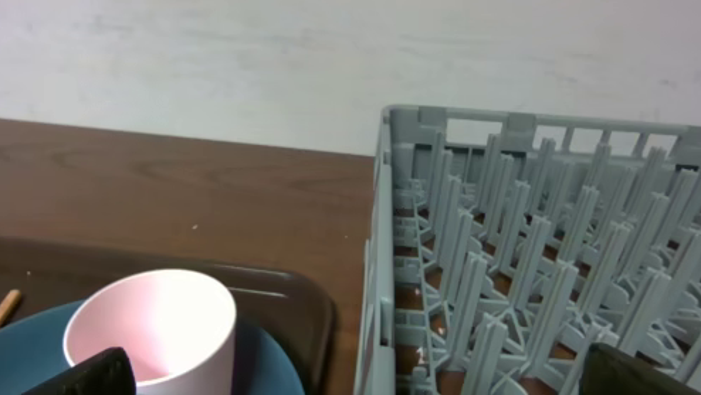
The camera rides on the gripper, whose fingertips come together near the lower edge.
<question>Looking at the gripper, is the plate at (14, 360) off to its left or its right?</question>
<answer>Left.</answer>
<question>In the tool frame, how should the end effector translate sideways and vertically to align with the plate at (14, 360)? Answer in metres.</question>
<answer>0.183m to the left / 0.105m down.</answer>
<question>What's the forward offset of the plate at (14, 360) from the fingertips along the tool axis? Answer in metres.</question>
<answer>0.122m.</answer>
